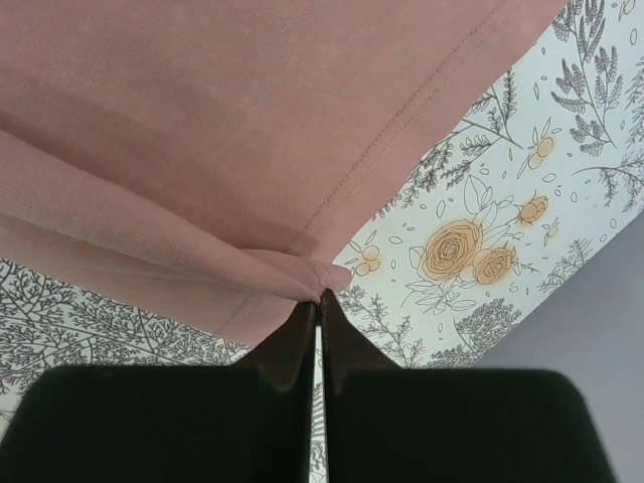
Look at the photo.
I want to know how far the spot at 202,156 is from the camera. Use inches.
It's about 5.6 inches away.

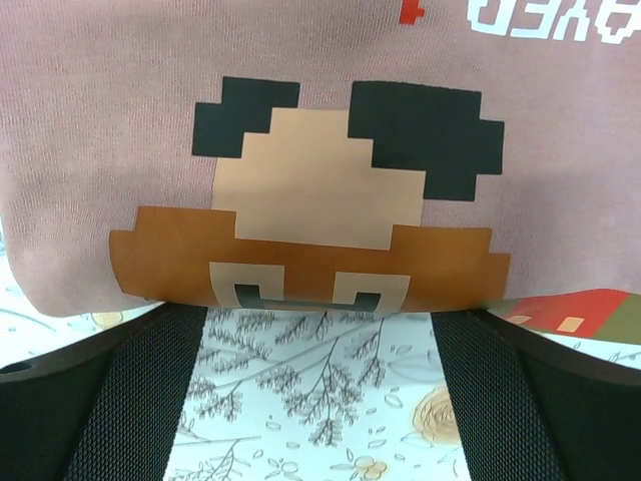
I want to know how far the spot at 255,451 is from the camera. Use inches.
It's about 7.4 inches away.

